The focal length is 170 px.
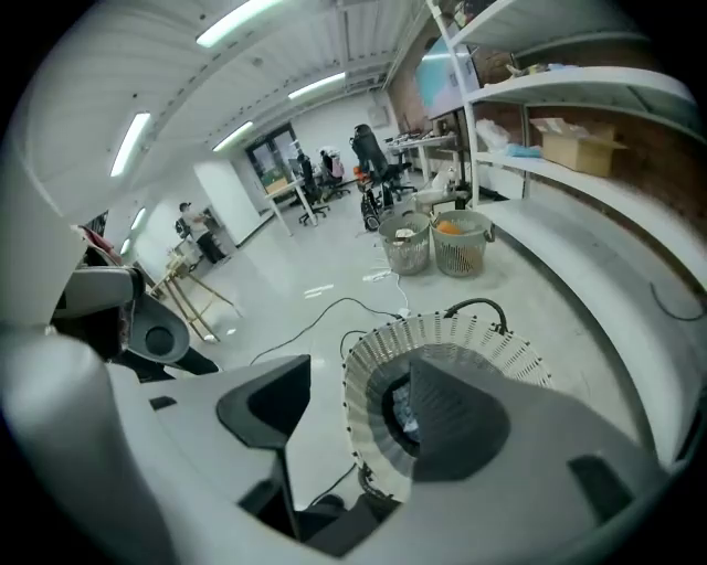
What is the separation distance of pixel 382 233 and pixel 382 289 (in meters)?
0.38

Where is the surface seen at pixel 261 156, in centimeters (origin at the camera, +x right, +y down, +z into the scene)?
(-308.5, -379.4, 411.1)

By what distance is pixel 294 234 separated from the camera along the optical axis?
2.69 meters

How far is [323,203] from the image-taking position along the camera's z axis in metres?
3.65

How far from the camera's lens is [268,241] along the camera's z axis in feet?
9.74

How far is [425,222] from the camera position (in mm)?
1008

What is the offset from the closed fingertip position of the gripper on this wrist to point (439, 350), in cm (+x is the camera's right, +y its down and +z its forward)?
(24.3, 16.6, 33.9)

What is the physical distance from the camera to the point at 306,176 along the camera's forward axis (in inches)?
98.30

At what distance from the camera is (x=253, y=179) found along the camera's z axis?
4.41m

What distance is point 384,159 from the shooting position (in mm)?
1999

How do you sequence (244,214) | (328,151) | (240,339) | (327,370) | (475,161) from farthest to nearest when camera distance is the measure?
(244,214)
(328,151)
(240,339)
(475,161)
(327,370)

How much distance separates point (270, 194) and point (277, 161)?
3.38 metres

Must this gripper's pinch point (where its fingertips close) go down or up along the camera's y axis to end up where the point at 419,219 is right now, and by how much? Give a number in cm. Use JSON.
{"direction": "up", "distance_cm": 44.5}

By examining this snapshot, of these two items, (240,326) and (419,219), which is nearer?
(419,219)

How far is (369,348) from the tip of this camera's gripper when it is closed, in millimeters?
331

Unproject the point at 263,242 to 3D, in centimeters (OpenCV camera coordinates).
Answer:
(-195.7, -70.5, 309.0)

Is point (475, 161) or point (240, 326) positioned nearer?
point (475, 161)

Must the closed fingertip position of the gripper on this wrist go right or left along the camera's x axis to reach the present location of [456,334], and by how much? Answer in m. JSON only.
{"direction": "right", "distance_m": 0.259}

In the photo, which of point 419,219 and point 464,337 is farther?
point 419,219

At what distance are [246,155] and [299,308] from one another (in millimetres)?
6011

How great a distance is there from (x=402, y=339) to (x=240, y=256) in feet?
12.06

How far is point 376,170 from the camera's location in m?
2.12

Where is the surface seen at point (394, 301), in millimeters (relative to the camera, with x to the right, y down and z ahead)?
(208, 148, 963)

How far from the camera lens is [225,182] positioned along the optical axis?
3.37 m

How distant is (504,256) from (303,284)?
5.204 ft

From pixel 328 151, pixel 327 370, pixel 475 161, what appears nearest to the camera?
pixel 327 370

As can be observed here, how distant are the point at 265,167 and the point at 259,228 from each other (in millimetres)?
2093
